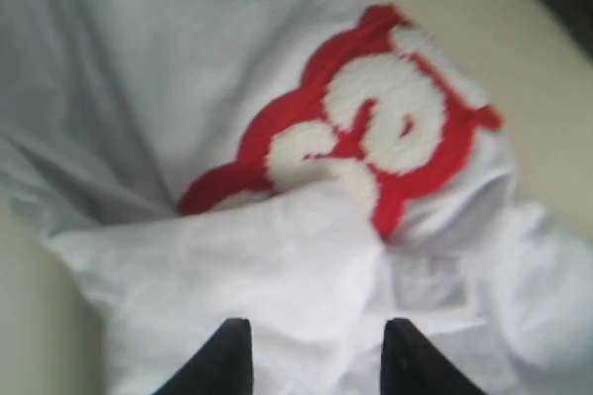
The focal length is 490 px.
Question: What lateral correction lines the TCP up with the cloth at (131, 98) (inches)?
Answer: left 2.9

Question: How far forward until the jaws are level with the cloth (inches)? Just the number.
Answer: 3.9

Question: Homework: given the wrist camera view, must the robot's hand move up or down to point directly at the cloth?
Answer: up

